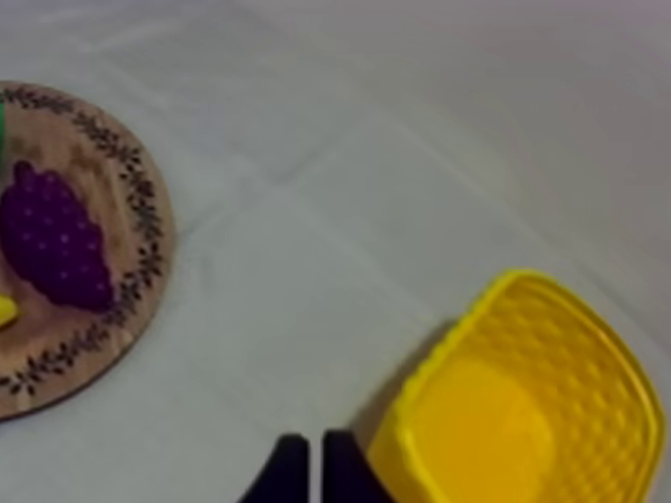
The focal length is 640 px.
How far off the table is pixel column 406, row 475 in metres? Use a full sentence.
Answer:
Relative to the table, the height of pixel column 406, row 475 is 0.096 metres.
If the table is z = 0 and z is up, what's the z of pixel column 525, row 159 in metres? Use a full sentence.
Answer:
Pixel column 525, row 159 is 0.047 metres above the table.
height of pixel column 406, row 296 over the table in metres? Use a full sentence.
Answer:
Relative to the table, the height of pixel column 406, row 296 is 0.000 metres.
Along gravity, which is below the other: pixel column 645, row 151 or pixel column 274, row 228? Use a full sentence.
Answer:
The one that's lower is pixel column 274, row 228.
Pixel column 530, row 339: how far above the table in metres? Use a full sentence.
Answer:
Relative to the table, the height of pixel column 530, row 339 is 0.047 metres.
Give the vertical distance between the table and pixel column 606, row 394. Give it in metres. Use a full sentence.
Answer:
Pixel column 606, row 394 is 0.061 metres above the table.
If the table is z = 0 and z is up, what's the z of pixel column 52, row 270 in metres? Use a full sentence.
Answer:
Measured up from the table, pixel column 52, row 270 is at 0.032 metres.
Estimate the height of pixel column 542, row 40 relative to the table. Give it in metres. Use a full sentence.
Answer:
Pixel column 542, row 40 is 0.155 metres above the table.
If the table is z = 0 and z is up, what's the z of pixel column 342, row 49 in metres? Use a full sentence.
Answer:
Pixel column 342, row 49 is 0.016 metres above the table.
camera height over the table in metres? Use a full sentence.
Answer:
The lens's height over the table is 0.383 metres.
